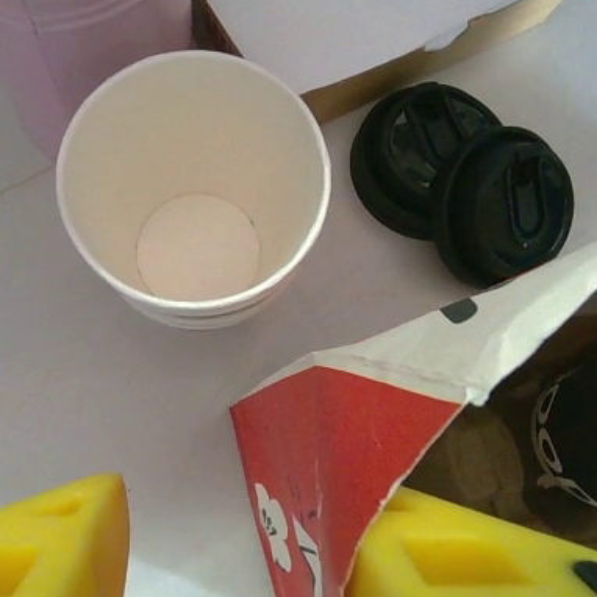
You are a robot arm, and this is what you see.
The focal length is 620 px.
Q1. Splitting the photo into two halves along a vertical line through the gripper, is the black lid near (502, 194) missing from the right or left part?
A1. Left.

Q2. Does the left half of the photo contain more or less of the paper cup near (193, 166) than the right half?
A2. More.

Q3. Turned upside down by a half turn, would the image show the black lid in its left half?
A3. Yes.

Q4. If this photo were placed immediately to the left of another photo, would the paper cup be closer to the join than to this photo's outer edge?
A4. No.

